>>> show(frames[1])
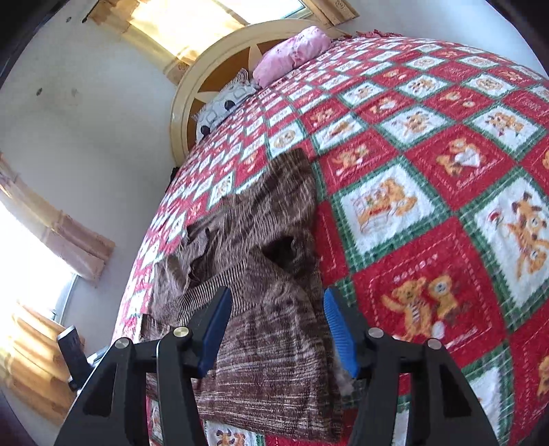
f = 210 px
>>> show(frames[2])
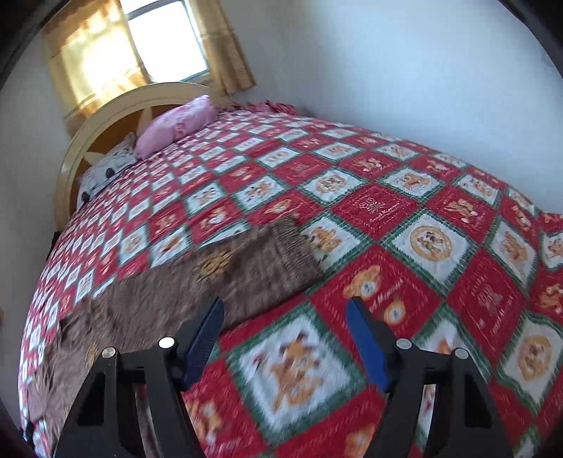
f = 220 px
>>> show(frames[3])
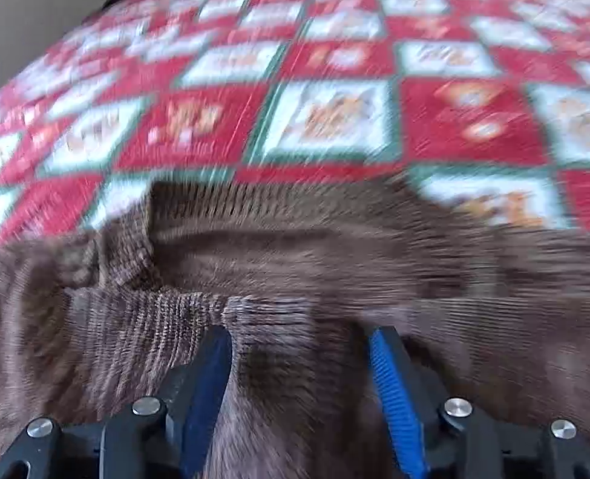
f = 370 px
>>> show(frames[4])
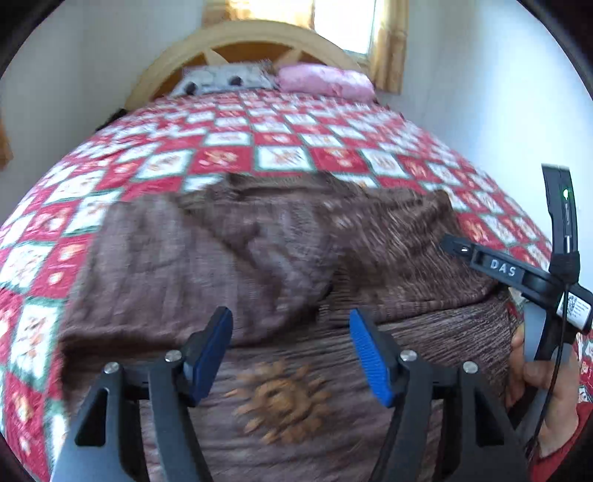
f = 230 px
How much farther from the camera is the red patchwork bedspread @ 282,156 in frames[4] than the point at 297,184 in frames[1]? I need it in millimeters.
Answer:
86 millimeters
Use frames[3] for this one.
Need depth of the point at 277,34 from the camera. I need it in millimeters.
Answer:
346 millimeters
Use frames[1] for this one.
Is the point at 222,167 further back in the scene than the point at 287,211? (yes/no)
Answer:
yes
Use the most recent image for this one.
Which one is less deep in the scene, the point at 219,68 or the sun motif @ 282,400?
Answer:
the sun motif @ 282,400
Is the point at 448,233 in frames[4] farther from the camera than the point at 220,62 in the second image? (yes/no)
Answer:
no
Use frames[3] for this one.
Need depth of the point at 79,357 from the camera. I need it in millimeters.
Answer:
135 millimeters
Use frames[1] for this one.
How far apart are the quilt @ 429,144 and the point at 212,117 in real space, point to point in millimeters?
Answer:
1484 millimeters
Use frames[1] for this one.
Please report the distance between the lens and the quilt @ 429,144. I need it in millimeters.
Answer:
159 millimeters
